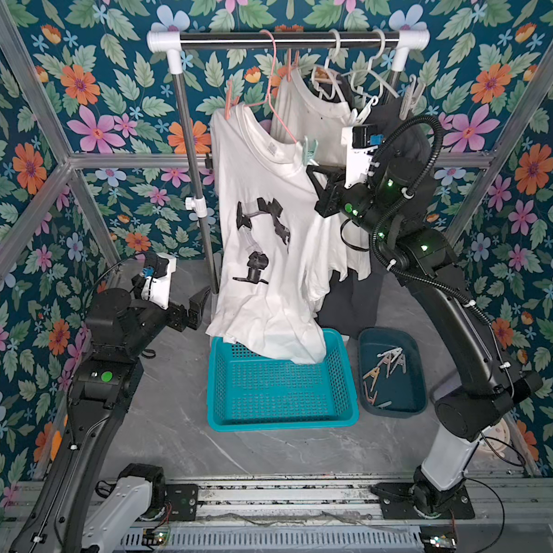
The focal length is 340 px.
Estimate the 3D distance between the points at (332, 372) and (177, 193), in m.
0.700
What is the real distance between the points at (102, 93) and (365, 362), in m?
0.982
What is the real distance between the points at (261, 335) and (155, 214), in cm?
54.8
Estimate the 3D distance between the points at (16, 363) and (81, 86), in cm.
67.8
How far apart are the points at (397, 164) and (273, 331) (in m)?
0.552
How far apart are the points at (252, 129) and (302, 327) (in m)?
0.503
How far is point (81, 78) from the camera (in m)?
0.798
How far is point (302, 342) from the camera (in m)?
0.909
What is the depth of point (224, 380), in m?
0.912
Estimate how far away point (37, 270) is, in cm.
85.9
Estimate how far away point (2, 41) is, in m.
0.720
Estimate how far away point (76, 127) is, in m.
0.885
